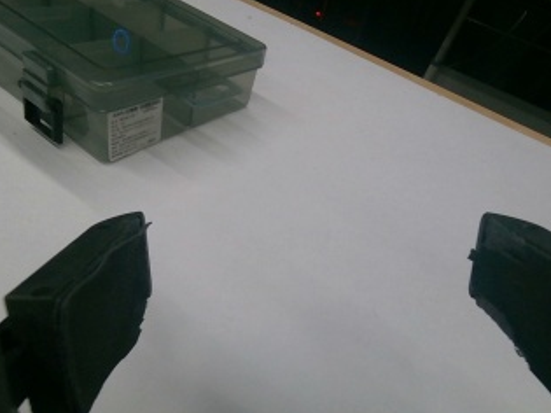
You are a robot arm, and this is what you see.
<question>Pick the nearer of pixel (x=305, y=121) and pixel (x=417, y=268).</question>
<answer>Pixel (x=417, y=268)</answer>
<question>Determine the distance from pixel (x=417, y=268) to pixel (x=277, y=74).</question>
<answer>About 225mm</answer>
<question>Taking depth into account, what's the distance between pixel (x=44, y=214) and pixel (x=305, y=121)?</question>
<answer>About 192mm</answer>
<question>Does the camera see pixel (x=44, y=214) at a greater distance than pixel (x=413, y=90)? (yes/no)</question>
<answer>No</answer>
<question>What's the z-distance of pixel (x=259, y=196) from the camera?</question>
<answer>About 215mm</answer>
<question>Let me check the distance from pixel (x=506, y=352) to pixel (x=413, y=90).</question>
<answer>About 308mm</answer>
